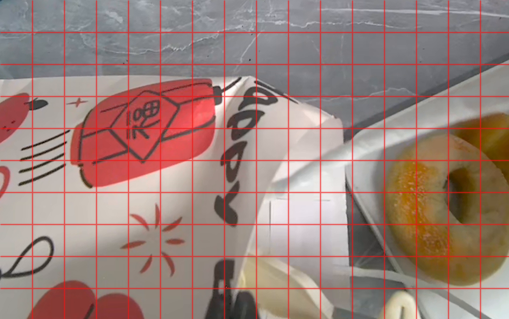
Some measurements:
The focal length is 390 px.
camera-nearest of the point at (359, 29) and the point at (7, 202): The point at (7, 202).
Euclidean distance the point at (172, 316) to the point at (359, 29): 33.6 centimetres.
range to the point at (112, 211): 13.4 centimetres.
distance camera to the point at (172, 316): 11.2 centimetres.
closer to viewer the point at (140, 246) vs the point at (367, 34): The point at (140, 246).
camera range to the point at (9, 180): 15.5 centimetres.
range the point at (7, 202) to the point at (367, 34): 33.2 centimetres.
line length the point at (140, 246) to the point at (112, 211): 1.7 centimetres.
